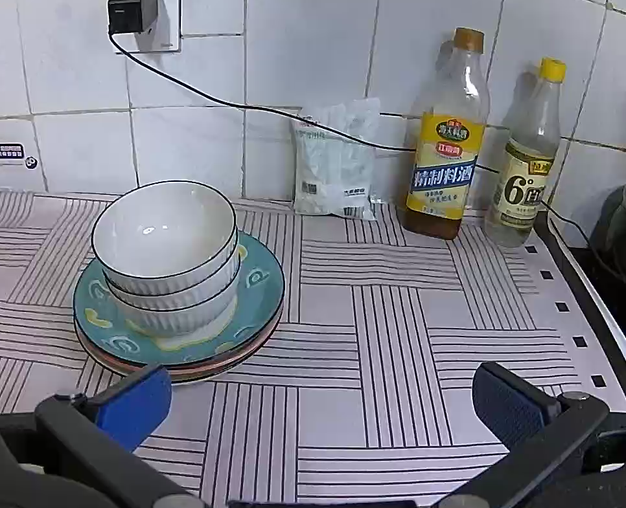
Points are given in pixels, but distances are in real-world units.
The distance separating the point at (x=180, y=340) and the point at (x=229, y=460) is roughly eleven centimetres.
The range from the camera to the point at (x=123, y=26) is forty-three centimetres.
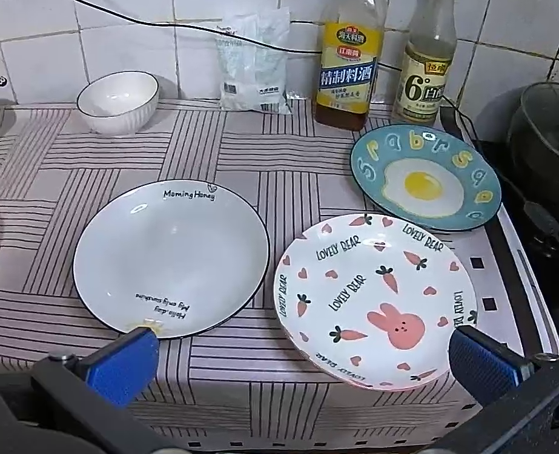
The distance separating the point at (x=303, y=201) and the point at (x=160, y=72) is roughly thirty-one centimetres.
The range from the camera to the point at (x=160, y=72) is sixty-four centimetres.
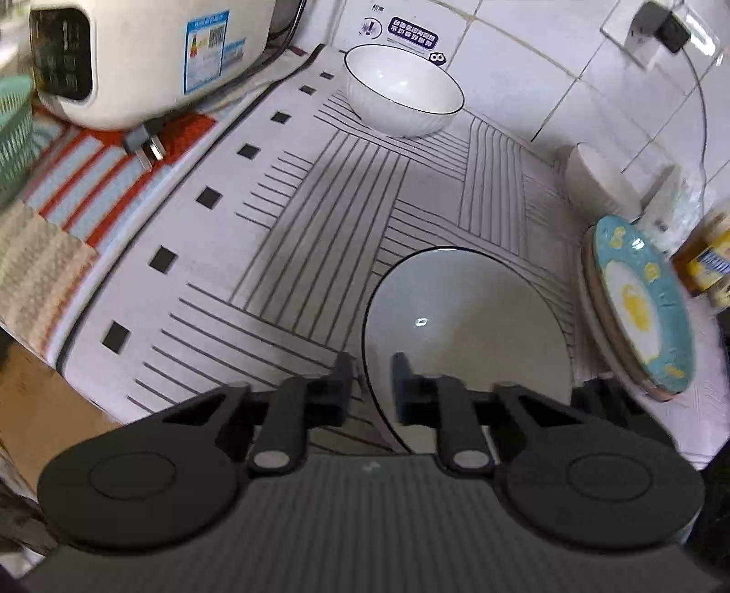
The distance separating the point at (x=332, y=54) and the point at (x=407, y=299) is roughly thirty-five centimetres.
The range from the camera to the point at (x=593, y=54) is twenty-seven centimetres.
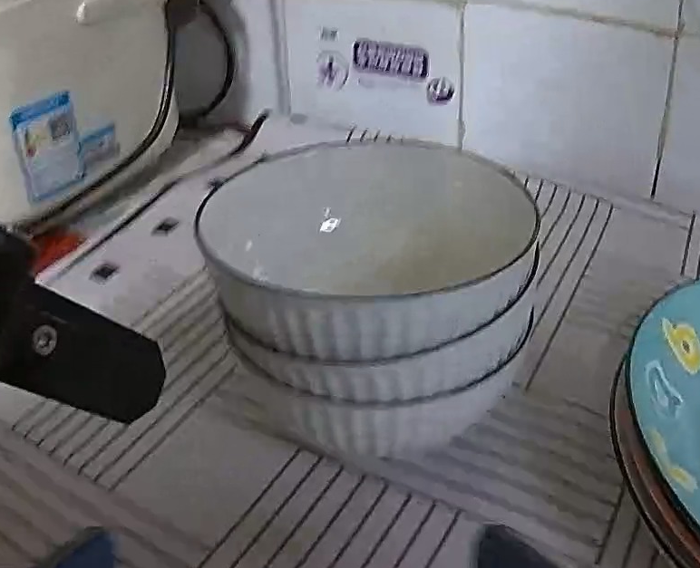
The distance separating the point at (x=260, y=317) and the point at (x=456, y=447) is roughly eleven centimetres.
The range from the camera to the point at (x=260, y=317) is twenty centimetres.
